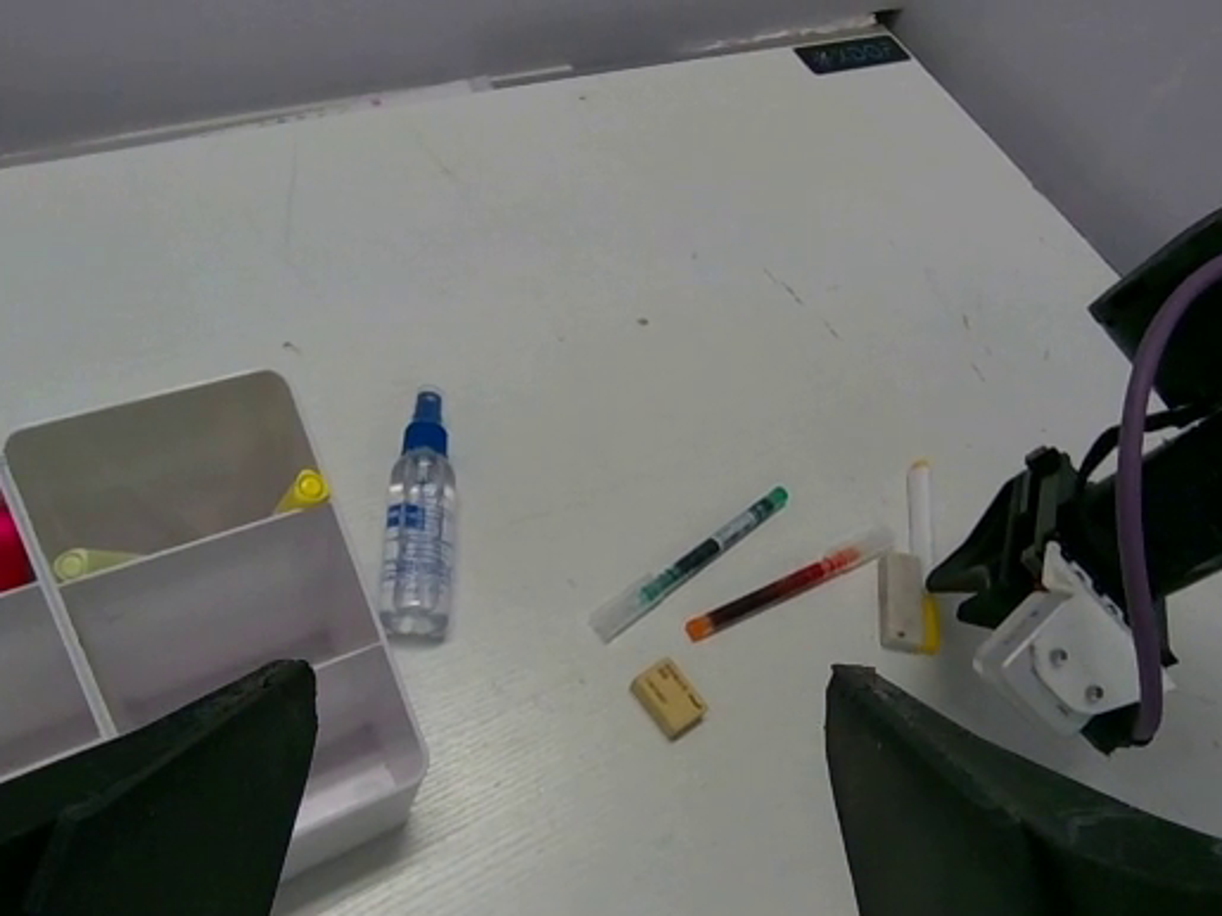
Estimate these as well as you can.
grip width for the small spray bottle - 3.3 centimetres
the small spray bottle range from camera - 45.4 centimetres
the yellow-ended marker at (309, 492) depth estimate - 33.1 centimetres
